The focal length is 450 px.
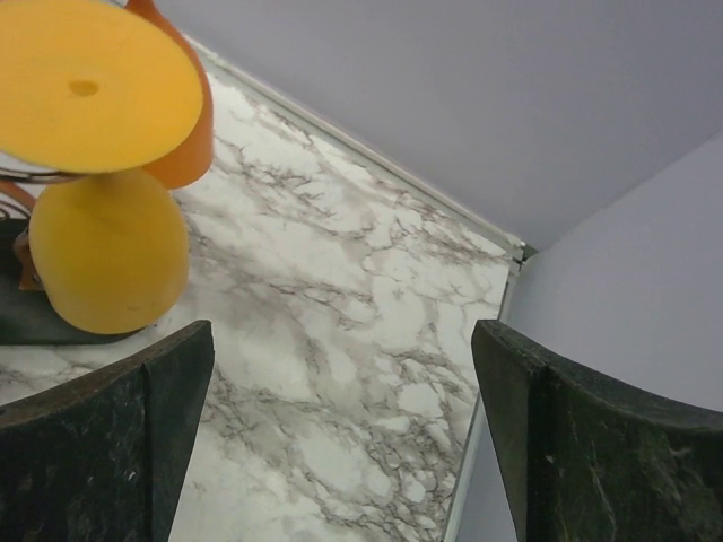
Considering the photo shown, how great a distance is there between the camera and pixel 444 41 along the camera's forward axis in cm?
49.9

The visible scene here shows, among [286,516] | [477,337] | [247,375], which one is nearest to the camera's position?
[477,337]

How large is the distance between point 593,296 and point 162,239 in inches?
18.91

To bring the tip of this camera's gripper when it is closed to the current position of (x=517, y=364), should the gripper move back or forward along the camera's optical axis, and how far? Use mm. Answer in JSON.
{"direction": "back", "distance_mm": 40}

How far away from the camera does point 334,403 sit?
18.97 inches

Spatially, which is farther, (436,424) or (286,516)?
(436,424)

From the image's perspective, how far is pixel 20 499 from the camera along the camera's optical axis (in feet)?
0.209

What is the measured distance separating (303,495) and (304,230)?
0.975 ft

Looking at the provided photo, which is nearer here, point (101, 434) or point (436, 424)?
point (101, 434)

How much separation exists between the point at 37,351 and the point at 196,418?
367mm

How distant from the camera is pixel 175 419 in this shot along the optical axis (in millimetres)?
116

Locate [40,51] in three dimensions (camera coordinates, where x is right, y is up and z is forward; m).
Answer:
(-0.111, 0.076, 0.150)

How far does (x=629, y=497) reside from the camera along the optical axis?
0.066m

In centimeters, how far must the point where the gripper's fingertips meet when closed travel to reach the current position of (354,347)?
37.3

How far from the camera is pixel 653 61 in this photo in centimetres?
43.7

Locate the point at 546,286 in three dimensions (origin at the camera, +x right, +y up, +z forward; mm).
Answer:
(259, -19, 630)

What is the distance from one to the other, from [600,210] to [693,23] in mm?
245

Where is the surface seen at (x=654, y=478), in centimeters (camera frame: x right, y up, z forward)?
(4.0, -2.8, 6.0)

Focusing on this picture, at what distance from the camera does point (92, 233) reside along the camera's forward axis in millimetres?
207

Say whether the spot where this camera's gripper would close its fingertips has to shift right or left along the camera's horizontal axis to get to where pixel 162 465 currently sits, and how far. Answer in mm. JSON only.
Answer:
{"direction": "left", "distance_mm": 43}

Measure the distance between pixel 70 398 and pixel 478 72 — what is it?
535mm

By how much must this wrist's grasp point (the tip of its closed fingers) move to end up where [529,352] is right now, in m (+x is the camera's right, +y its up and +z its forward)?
(0.048, -0.002, -0.039)

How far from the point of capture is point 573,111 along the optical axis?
0.507 metres

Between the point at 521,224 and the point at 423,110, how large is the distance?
9.16 inches

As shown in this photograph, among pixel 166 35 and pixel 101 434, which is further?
pixel 166 35

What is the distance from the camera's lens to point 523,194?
629mm

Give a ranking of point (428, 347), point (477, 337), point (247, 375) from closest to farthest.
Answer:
point (477, 337) < point (247, 375) < point (428, 347)
